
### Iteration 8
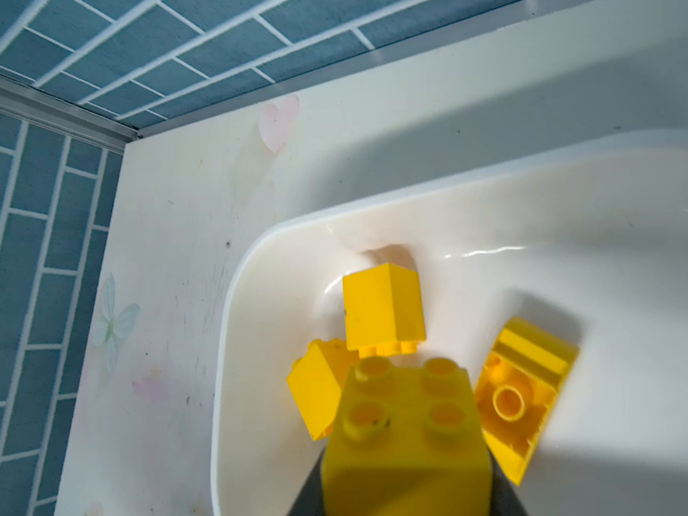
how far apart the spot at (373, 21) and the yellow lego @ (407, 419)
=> 10.7 inches.

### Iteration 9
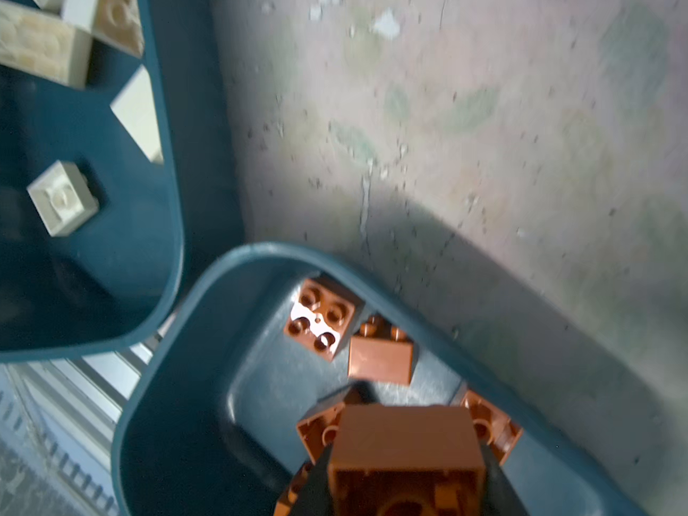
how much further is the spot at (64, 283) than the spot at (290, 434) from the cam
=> 1.5 inches.
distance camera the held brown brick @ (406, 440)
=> 3.0 inches.
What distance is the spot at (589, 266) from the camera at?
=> 6.6 inches.

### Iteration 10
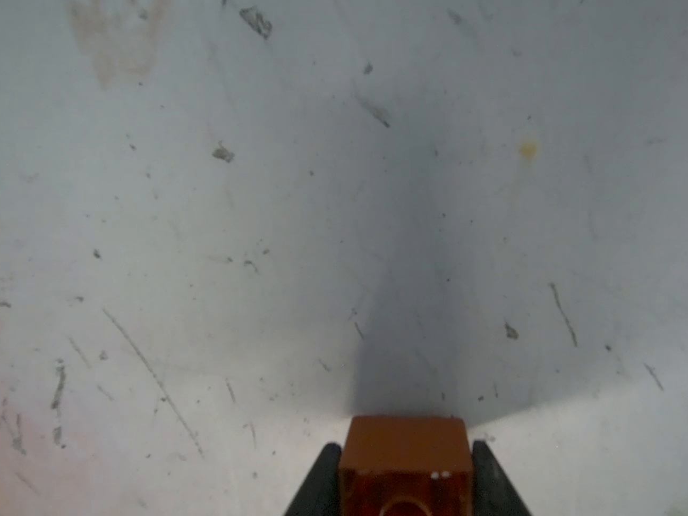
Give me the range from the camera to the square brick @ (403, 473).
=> 3.2 inches.
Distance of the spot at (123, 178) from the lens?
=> 4.3 inches.
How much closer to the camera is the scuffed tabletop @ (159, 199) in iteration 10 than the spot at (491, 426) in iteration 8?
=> 1.5 inches.
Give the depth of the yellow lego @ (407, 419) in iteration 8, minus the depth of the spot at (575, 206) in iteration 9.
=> -3.7 inches.
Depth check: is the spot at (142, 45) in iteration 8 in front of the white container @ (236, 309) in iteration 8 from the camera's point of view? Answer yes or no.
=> No.
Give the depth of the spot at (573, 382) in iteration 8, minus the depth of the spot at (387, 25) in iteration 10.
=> 2.4 inches.
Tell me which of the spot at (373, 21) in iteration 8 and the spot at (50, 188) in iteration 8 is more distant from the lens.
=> The spot at (50, 188) in iteration 8.
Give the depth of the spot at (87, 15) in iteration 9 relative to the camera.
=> 8.5 inches.
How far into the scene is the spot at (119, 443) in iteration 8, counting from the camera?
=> 16.5 inches.
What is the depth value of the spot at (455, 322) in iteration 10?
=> 3.8 inches.
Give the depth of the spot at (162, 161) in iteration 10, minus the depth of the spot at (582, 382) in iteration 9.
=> -2.6 inches.
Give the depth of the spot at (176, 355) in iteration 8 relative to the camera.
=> 14.7 inches.
